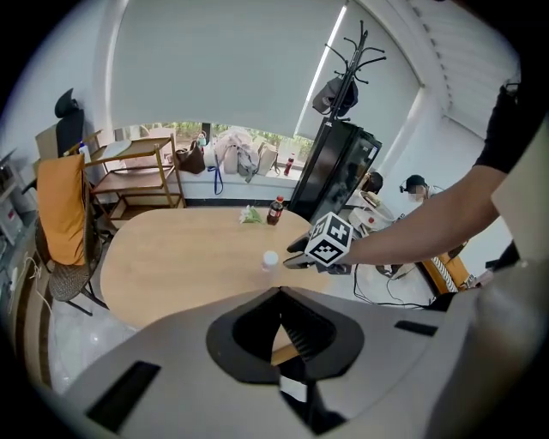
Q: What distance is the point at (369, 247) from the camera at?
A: 9.5 in.
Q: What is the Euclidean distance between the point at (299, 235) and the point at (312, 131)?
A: 46.0 in.
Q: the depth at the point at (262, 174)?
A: 46.2 in.
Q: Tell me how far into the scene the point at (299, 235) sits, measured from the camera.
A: 25.9 in.
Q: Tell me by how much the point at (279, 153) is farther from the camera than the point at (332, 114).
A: 29.3 in.
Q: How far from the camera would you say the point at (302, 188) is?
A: 40.8 in.
